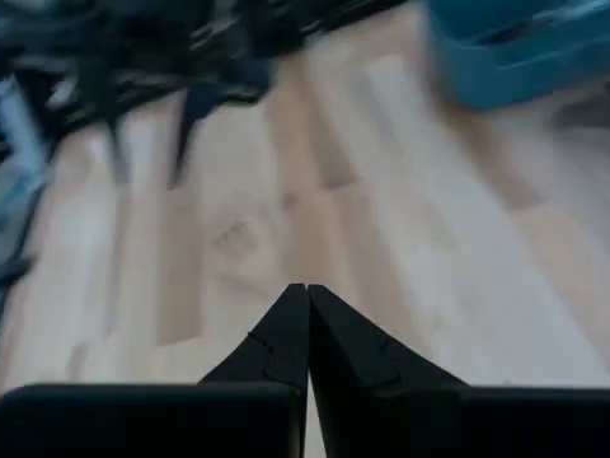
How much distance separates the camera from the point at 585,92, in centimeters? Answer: about 38.8 cm
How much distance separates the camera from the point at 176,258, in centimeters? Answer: about 40.4 cm
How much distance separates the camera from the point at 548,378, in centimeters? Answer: about 26.6 cm
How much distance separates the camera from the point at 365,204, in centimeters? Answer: about 38.5 cm
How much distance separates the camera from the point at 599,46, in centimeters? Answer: about 36.7 cm
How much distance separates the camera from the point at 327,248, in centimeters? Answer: about 36.6 cm
